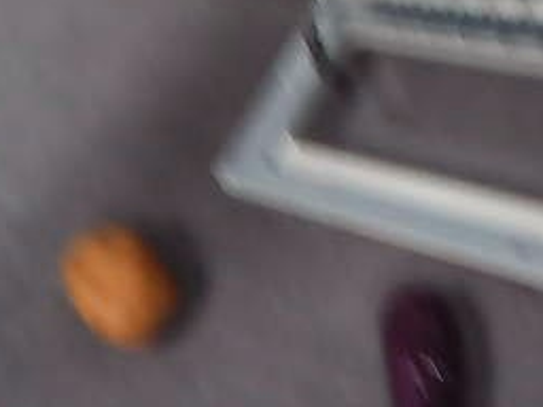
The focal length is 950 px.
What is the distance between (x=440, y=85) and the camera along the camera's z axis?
2.068 feet

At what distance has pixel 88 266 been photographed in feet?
2.015

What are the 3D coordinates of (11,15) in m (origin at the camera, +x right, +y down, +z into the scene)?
(-0.235, -0.170, 0.853)

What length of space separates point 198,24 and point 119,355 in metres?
0.269

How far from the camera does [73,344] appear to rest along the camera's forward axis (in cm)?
65.9

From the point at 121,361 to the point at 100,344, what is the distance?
2.2 cm

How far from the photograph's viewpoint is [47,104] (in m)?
0.778

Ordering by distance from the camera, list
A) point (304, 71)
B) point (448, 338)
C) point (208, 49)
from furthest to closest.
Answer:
point (208, 49), point (304, 71), point (448, 338)

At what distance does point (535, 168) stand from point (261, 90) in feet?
0.691

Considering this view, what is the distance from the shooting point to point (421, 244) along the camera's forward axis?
1.924 feet

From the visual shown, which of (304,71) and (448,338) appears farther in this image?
(304,71)

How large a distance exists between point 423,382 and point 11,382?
303 mm

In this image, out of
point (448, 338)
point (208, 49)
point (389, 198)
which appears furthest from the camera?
point (208, 49)

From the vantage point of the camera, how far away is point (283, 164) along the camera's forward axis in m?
0.605

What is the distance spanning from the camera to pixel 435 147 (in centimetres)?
61.2

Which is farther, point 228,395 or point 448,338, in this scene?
point 228,395

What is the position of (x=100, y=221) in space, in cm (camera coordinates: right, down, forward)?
(-12.4, 1.3, 69.8)

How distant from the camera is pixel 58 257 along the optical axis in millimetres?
698

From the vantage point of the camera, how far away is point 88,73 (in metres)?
0.776

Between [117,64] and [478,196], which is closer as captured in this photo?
[478,196]

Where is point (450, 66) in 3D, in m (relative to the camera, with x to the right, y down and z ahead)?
(0.120, -0.092, 0.634)

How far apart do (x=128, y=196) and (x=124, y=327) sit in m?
0.130

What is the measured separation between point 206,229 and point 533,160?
221mm
